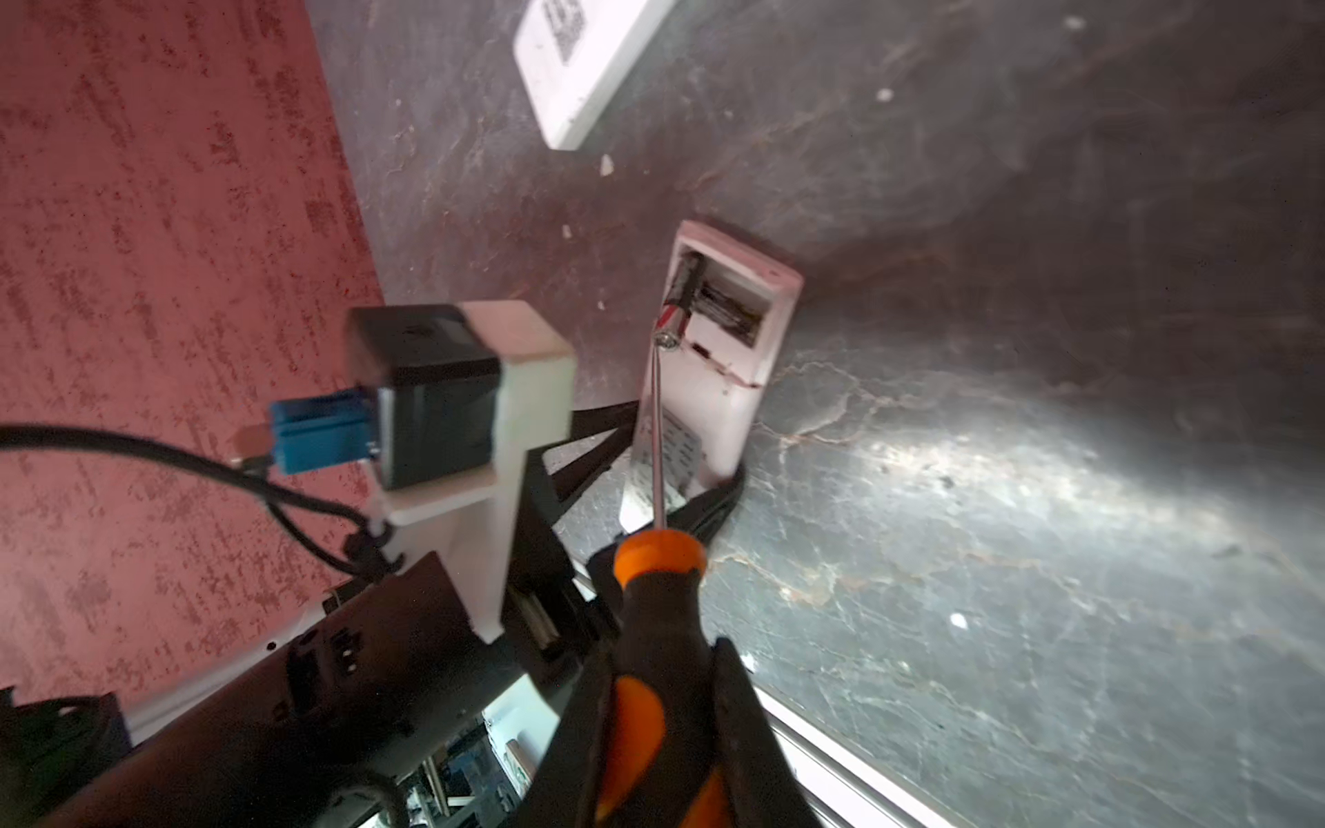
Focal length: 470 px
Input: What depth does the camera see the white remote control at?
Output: Roughly 0.179 meters.
